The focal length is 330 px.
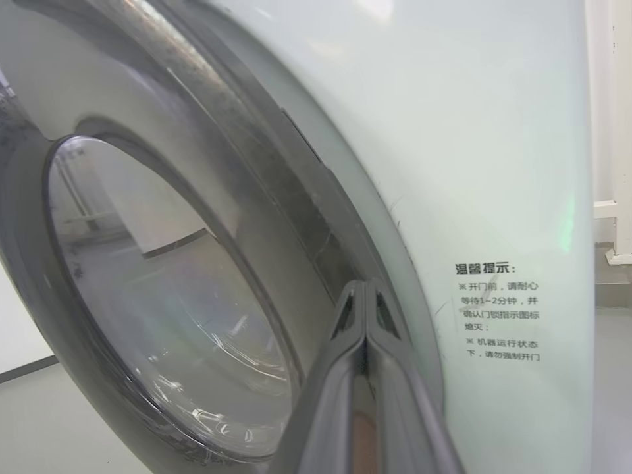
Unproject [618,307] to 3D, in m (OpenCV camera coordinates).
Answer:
(0.727, 0.171, 0.693)

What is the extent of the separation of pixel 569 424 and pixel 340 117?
0.140 meters

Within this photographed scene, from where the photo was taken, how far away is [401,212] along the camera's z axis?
110 mm

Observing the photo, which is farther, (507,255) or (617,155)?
(617,155)

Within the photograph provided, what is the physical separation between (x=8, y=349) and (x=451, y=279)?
5.577 feet

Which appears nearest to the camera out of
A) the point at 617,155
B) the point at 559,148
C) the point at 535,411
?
the point at 559,148

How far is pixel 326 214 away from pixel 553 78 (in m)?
0.079

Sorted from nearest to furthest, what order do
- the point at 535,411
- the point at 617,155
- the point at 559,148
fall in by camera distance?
the point at 559,148 < the point at 535,411 < the point at 617,155

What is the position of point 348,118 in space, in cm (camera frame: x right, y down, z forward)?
(1.1, -3.9, 10.6)

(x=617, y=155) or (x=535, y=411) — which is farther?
(x=617, y=155)

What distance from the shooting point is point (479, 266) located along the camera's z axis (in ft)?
0.339

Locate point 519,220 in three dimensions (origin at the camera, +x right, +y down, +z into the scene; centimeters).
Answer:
(6.3, -0.5, 9.4)

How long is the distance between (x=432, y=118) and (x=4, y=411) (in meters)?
1.647

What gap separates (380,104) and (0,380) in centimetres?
178.7

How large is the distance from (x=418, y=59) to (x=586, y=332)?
10.6 cm

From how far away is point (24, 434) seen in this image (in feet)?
3.307

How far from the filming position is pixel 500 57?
9.0cm

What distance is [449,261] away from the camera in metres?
0.108

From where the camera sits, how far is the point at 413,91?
0.333ft

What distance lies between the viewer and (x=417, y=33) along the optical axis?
0.315 ft

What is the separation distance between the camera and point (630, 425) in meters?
0.468

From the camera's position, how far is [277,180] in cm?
10.9

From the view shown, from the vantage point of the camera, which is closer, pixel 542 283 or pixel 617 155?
pixel 542 283
